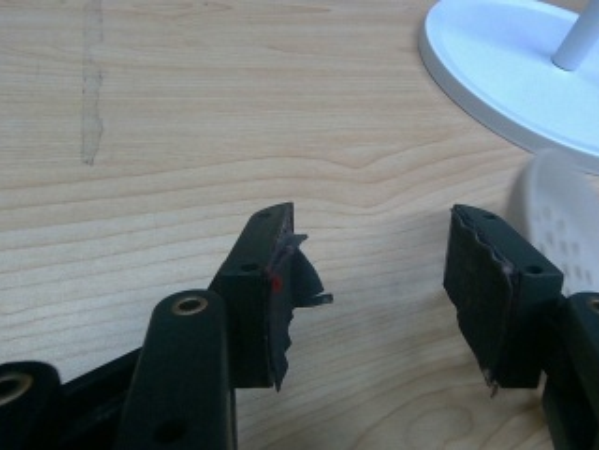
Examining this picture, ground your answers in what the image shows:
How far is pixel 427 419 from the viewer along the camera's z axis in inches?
5.25

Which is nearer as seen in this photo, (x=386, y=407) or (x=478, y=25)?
(x=386, y=407)

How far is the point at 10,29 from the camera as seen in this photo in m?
0.24

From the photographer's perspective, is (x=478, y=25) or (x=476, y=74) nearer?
(x=476, y=74)

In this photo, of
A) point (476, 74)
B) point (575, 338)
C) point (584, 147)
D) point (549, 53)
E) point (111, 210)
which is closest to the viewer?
point (575, 338)

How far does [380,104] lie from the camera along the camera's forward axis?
0.24 metres

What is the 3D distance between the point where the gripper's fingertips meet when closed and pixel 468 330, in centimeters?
3.6

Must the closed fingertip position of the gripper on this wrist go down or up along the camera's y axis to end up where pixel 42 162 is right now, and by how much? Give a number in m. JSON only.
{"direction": "up", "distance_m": 0.029}

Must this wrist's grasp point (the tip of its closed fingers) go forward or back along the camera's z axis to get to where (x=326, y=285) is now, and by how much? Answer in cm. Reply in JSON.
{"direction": "forward", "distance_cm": 5.0}

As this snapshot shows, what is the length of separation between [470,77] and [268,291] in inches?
8.98

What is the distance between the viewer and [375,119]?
0.23m

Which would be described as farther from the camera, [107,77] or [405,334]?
[107,77]

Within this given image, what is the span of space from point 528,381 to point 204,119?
185mm

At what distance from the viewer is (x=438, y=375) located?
0.14 metres

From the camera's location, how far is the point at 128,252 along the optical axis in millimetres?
161

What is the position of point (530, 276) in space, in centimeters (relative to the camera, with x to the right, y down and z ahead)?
(4.2, 0.9, 7.0)

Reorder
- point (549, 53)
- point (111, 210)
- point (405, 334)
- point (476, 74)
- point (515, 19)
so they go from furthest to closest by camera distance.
point (515, 19), point (549, 53), point (476, 74), point (111, 210), point (405, 334)

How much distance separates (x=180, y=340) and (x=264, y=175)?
135 millimetres

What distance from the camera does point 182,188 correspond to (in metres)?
0.18

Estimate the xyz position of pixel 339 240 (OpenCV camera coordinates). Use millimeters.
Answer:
(18, 7, 175)

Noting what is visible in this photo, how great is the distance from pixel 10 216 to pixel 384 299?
14.8 cm

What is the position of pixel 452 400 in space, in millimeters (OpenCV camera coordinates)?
(54, 61, 138)

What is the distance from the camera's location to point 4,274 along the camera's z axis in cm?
15.1

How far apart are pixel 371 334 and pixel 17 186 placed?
6.05 inches

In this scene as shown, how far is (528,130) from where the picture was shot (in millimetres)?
220

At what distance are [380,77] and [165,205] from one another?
0.16 m

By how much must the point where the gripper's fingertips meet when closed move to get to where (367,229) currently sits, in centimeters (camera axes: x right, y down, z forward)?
(1.1, 0.0, 7.0)
